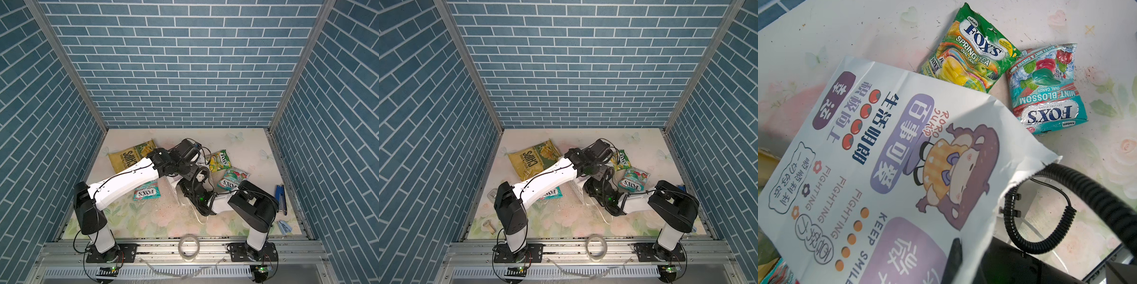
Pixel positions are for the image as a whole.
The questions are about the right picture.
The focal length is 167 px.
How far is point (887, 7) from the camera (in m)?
0.330
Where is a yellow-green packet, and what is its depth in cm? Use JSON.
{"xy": [971, 50], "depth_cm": 28.2}
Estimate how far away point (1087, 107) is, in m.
0.319
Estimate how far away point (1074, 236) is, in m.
0.293
